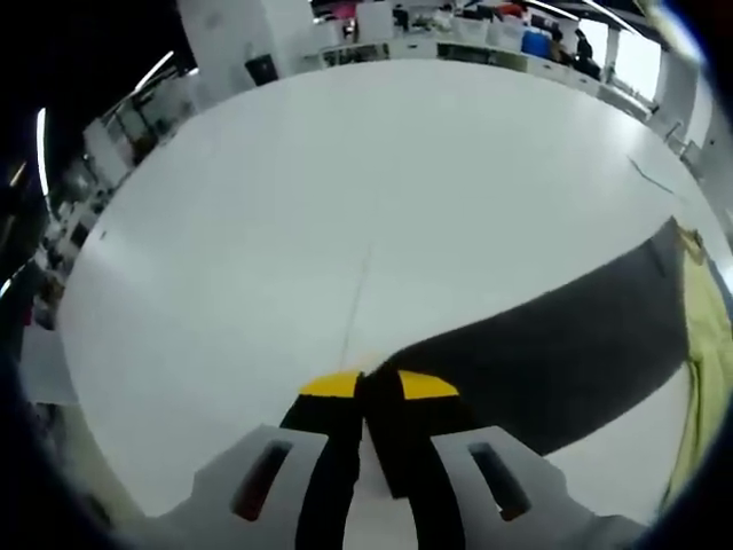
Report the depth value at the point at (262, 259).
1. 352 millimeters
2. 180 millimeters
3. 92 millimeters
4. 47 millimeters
2
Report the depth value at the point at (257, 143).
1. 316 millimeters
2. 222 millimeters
1
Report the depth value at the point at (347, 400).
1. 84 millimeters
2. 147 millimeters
1
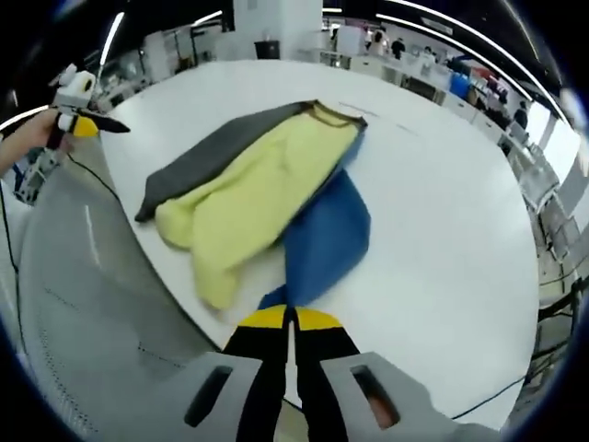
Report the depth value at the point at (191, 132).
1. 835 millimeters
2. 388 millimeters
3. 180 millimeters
2
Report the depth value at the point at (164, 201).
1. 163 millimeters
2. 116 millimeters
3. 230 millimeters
3
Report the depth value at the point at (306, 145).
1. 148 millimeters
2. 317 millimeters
2
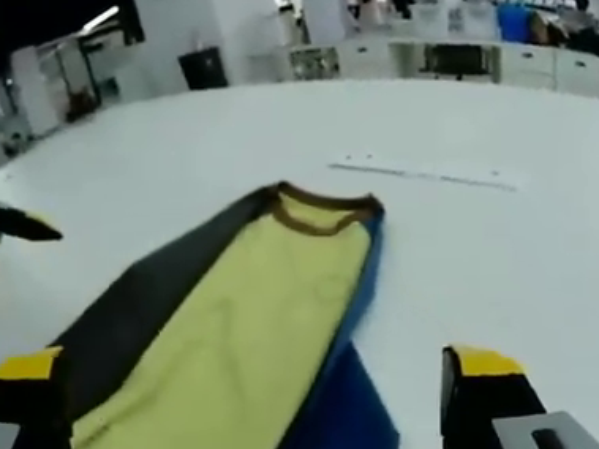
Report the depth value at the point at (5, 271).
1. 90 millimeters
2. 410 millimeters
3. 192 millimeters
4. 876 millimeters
2
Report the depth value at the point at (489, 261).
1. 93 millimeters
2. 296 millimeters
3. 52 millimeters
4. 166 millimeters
2
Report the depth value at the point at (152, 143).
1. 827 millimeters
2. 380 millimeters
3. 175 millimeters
1
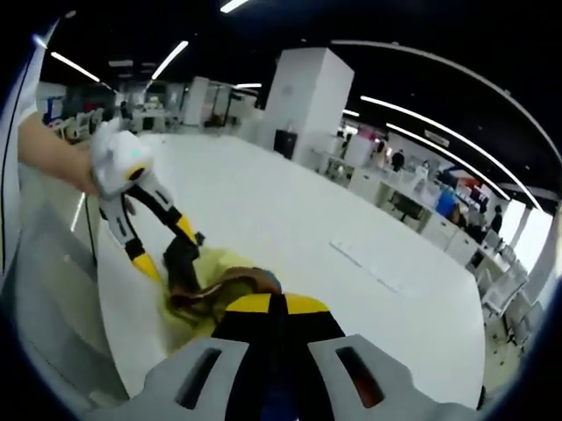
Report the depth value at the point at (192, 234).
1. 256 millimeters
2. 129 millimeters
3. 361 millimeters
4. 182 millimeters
1
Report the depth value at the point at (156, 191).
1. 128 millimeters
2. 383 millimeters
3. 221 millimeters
3
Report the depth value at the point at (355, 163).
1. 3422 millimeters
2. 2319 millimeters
2
